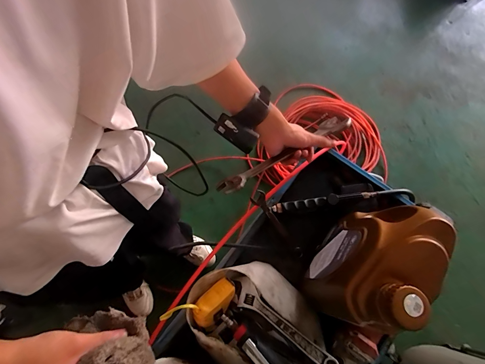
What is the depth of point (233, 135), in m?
0.446
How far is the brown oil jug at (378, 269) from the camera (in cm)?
46.9
